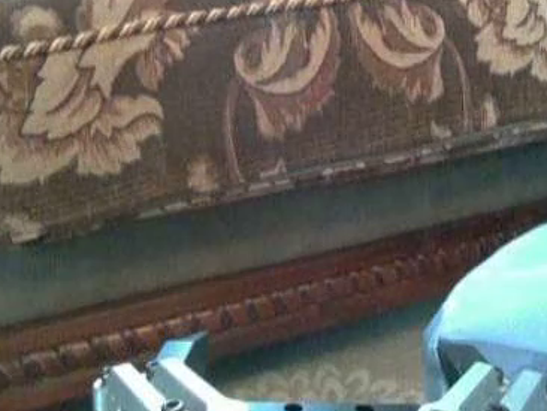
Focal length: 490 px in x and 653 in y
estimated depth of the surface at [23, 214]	51.8 centimetres
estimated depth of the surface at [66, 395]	62.4 centimetres
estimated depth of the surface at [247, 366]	76.4 centimetres
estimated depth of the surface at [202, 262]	65.9 centimetres
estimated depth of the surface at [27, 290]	60.5 centimetres
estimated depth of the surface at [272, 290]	68.2 centimetres
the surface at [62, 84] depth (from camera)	51.9 centimetres
